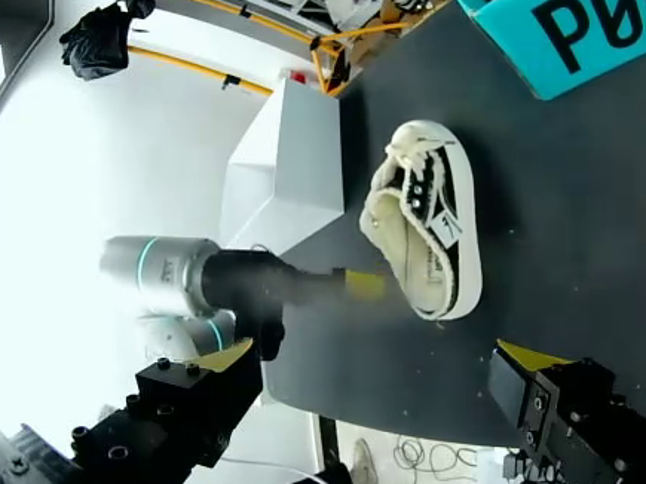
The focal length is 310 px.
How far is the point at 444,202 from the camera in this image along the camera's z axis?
0.943 ft

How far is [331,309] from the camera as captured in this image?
55.8cm

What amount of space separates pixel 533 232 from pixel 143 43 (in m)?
2.60

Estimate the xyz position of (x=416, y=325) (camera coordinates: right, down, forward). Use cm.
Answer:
(11.9, 11.0, 38.5)

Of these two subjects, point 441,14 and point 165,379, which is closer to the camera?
point 165,379

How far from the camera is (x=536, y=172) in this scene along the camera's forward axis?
26.9 cm

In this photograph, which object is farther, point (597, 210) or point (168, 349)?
point (168, 349)

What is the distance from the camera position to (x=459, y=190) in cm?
28.6

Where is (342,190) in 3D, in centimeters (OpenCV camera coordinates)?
(3.5, -9.6, 58.6)

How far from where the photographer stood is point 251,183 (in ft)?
3.03

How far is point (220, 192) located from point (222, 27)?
120.3 cm

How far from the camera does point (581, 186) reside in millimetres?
223

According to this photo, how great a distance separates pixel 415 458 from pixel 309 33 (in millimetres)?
2880

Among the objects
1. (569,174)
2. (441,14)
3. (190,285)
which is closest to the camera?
(569,174)

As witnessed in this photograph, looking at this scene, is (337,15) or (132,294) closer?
(132,294)

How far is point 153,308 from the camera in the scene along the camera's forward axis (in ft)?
1.11

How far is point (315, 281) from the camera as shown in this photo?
0.30 metres

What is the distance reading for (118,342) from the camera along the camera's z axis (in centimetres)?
123.4

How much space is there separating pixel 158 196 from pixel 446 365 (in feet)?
5.49

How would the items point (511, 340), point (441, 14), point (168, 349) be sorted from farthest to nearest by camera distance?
point (441, 14), point (168, 349), point (511, 340)

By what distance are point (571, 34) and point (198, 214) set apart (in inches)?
69.29

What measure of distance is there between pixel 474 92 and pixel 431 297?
280 millimetres

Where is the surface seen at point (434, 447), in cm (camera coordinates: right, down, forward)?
(44.2, 90.5, 108.9)
